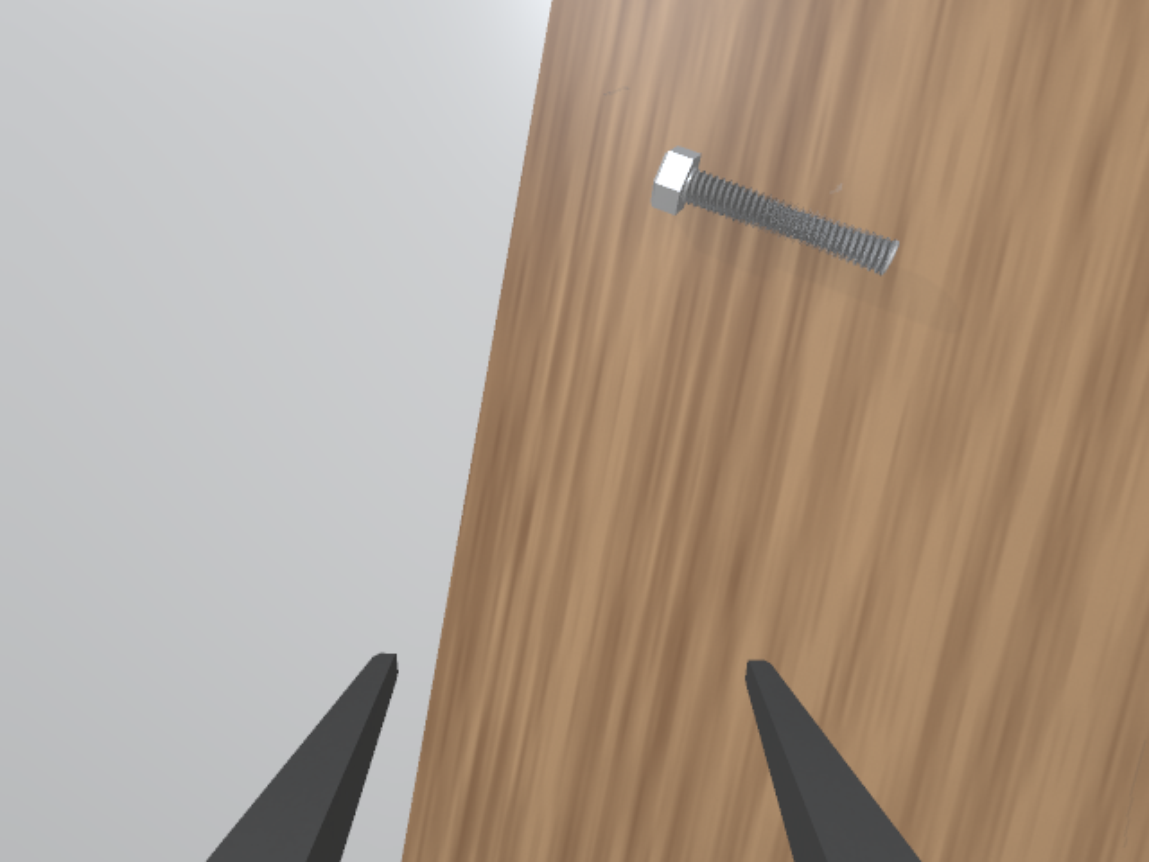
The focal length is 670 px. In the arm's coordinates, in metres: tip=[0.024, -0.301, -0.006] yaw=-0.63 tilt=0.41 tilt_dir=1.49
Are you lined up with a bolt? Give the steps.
Bolt: pixel (745, 207)
Spot straight below the gripper: (632, 563)
Error right in the image ≈ 0.031 m
Error up in the image ≈ 0.102 m
Image right, in the arm's axes = (cos(yaw), sin(yaw)) = (cos(-0.63), sin(-0.63)) = (0.808, -0.589)
Image up, in the arm's axes = (-sin(yaw), cos(yaw)) = (0.589, 0.808)
Move = error right · image right + error up · image up = 0.031 · (0.808, -0.589) + 0.102 · (0.589, 0.808) = (0.085, 0.064) m
Target = tip + move = (0.024, -0.301) + (0.085, 0.064) = (0.109, -0.237) m
Length of the move = √(0.085² + 0.064²) = 0.106 m
Lined up (within 0.02 m)? 0.106 ≥ 0.02, so no
